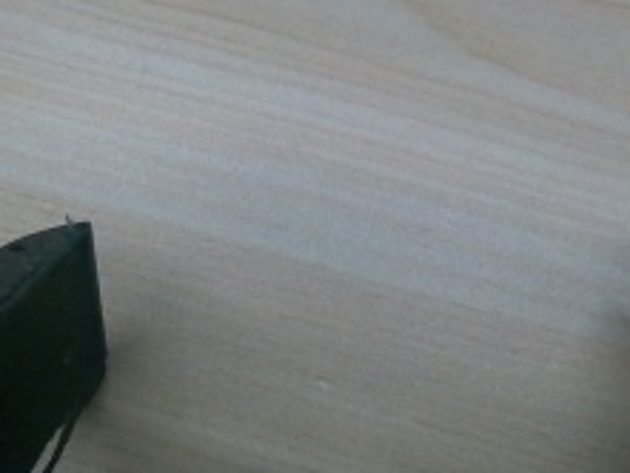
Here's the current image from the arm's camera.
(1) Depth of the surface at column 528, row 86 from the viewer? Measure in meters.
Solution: 0.122m.
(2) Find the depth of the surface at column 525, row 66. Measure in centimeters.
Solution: 12.4cm.
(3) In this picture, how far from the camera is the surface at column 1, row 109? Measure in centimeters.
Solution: 12.2cm.
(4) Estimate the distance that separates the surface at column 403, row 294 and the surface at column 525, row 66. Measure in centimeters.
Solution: 5.6cm.
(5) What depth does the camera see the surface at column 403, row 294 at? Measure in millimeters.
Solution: 104mm.
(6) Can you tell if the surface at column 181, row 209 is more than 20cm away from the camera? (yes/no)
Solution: No.
